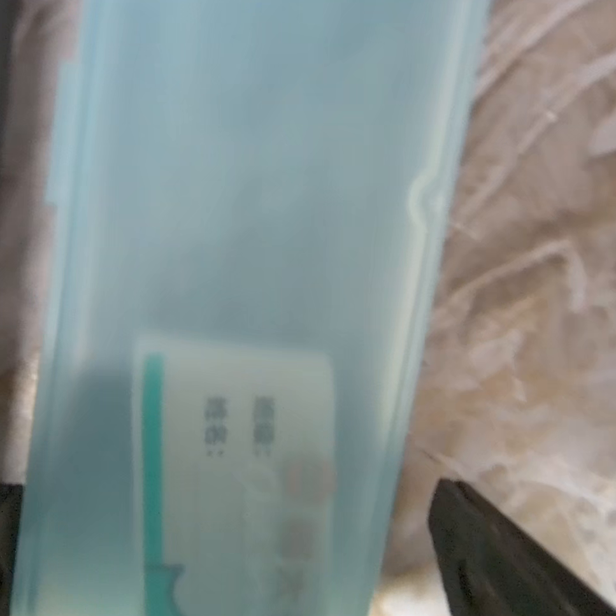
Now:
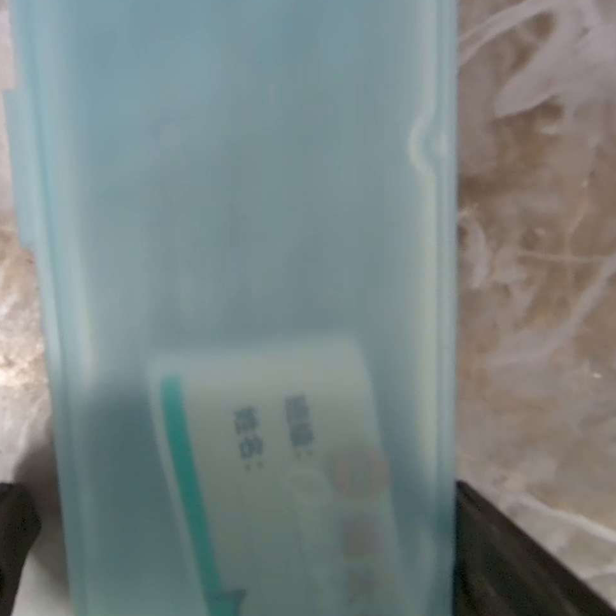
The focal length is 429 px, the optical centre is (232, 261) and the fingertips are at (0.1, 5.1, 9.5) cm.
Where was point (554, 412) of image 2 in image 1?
out of view
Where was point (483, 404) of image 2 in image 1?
[582, 418]
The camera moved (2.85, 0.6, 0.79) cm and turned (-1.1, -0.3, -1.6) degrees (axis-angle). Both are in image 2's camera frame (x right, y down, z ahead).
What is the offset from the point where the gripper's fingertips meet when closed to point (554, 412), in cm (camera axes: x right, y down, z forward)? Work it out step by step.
Match in image 1: out of view, so can't triangulate
Estimated depth ≈ 9.8 cm
Right of the camera ≈ 7.4 cm
Down from the camera ≈ 3.2 cm
From the fingertips = (right, down, depth) − fingertips = (7.4, 3.2, 9.8) − (0.1, 5.1, 9.5) = (7.3, -1.9, 0.3) cm
Between the fingers? no
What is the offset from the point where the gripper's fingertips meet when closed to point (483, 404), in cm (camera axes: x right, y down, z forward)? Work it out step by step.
Match in image 1: (582, 418)
Lens distortion: small
Corrected for the turn = (582, 418) rotated by (1.1, 0.3, 1.6) degrees = (579, 419)
Parallax in x = 579 − 483 = 96 px
Pixels from centre = 579 − 232 = 347 px
Depth = (focal length × move right − pixels from centre × move ahead) / parallax = (429 × 2.85 − 347 × 0.79) / 96 = (1222.65 − 274.13) / 96 = 948.52 / 96 = 9.9 cm
Right of the camera ≈ 5.8 cm
Down from the camera ≈ 3.1 cm
From the fingertips = (right, down, depth) − fingertips = (5.8, 3.1, 9.9) − (0.1, 5.1, 9.5) = (5.7, -2.0, 0.4) cm
Between the fingers? no
